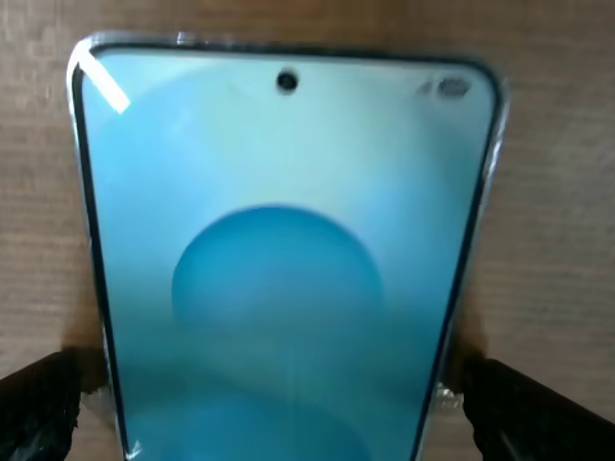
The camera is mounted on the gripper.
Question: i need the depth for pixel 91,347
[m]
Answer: 0.093m

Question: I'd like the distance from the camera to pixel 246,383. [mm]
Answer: 90mm

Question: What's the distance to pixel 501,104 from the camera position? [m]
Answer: 0.079m

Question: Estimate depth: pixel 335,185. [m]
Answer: 0.075m

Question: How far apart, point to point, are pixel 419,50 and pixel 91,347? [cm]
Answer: 9.4cm

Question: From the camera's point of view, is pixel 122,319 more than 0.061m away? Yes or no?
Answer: Yes

